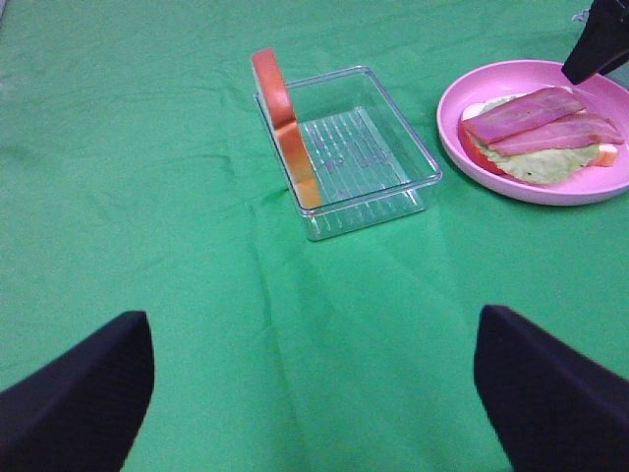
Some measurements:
**Compared with the jaws, is the plate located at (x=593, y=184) on the left or the right?
(A) right (B) left**
A

**What distance along the pointing axis separates the jaws from the plate?
(A) 13.4 inches (B) 31.6 inches (C) 20.6 inches**
A

